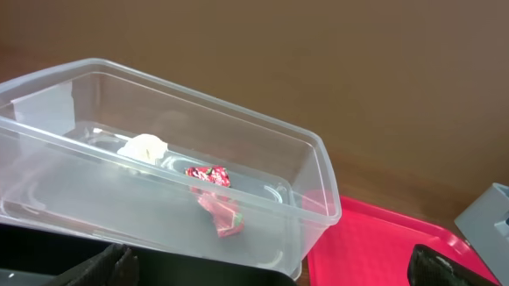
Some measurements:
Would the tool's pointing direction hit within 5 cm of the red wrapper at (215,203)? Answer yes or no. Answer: no
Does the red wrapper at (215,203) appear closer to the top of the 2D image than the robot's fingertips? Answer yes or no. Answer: yes
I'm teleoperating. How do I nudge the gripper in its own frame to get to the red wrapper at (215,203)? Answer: 48 mm left, 65 mm down, 125 mm forward
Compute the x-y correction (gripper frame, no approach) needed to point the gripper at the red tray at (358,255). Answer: 113 mm right, 206 mm down
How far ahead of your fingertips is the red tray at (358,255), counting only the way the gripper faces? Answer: 208 mm
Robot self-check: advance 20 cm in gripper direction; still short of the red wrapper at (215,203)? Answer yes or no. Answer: no
